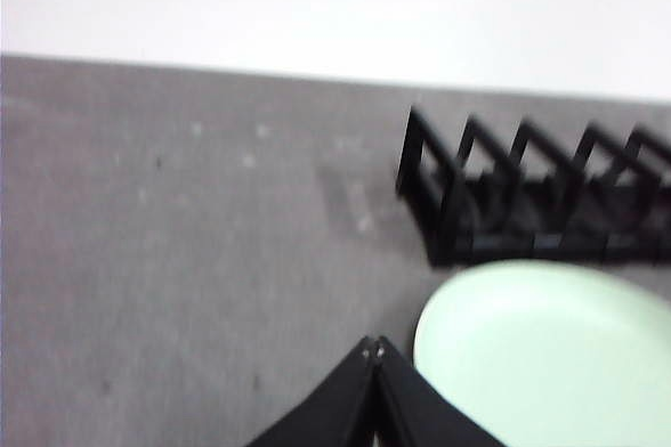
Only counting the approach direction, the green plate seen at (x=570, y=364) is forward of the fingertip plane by 6.0 inches.
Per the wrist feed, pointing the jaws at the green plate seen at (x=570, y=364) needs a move down.
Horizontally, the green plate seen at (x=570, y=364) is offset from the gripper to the right.
